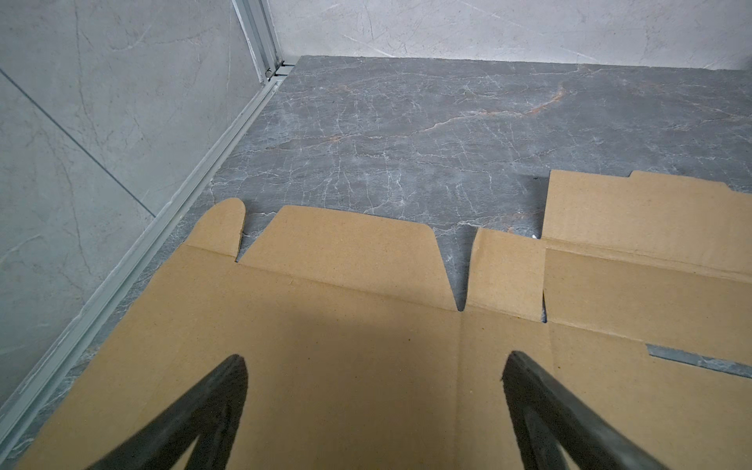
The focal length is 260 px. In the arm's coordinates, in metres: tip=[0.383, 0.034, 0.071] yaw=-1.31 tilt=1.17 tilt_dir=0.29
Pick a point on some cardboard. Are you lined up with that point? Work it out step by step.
Cardboard: pixel (374, 369)
Spot straight below the gripper: (379, 402)
Offset right in the image ~ -0.002 m
Offset up in the image ~ 0.014 m
Image right, in the arm's axes = (cos(yaw), sin(yaw)) = (cos(-1.31), sin(-1.31)) = (0.258, -0.966)
Image up, in the arm's axes = (-sin(yaw), cos(yaw)) = (0.966, 0.258)
Move = offset right * image right + offset up * image up = -0.002 * (0.258, -0.966) + 0.014 * (0.966, 0.258) = (0.013, 0.006) m
Goal = tip + move = (0.383, 0.034) + (0.013, 0.006) = (0.396, 0.040) m
Distance to move = sqrt(0.013**2 + 0.006**2) = 0.014 m
Lined up (within 0.02 m)? 0.014 < 0.02, so yes
